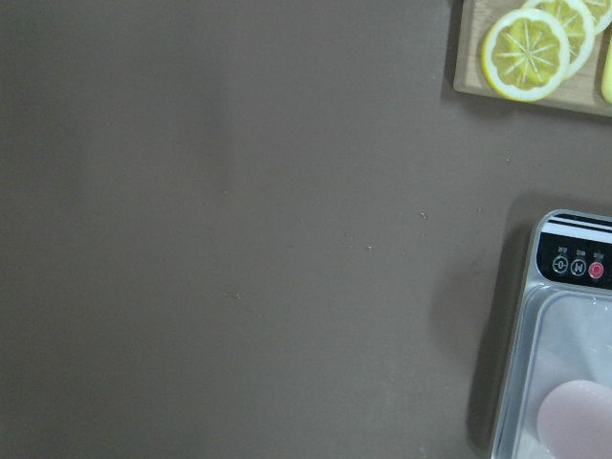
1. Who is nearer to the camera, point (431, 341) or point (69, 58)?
Point (69, 58)
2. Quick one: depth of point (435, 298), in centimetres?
Approx. 32.4cm
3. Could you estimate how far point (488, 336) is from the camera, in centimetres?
Approx. 33.3cm
